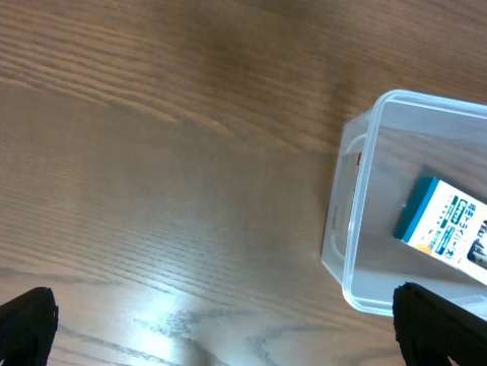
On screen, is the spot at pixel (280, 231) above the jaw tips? Yes.
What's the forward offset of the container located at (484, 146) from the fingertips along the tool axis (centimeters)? About 28.8 cm along the axis.
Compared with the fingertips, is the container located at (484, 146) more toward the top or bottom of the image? The container located at (484, 146) is nearer the top of the image than the fingertips.
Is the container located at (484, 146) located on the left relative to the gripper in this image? no
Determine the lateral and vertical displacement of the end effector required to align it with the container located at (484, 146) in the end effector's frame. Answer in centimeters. The gripper should go 28.8 cm to the right and 5.7 cm down.
